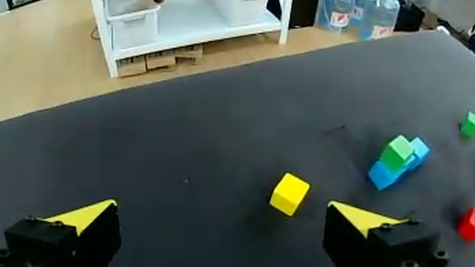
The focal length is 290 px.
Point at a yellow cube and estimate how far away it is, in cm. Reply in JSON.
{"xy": [291, 190], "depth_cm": 28.8}
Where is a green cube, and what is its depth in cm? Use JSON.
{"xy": [396, 153], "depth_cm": 28.7}
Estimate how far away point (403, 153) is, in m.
0.284
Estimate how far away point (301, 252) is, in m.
0.264
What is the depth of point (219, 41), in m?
1.830
